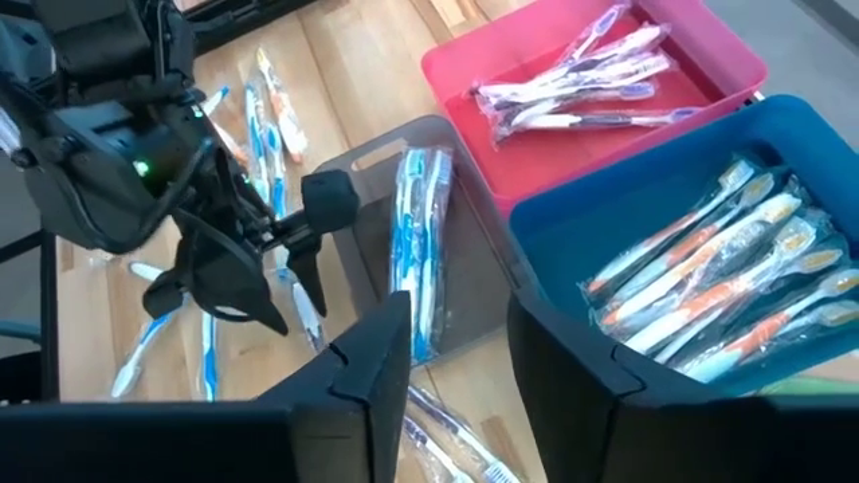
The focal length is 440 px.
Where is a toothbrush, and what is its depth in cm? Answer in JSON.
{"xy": [738, 175], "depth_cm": 37.7}
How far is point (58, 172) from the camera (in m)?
0.23
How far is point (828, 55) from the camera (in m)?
1.33
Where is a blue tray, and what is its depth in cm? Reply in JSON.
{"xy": [580, 222], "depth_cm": 40.1}
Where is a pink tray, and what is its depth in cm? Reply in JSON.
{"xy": [505, 52], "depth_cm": 45.7}
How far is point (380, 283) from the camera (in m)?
0.42
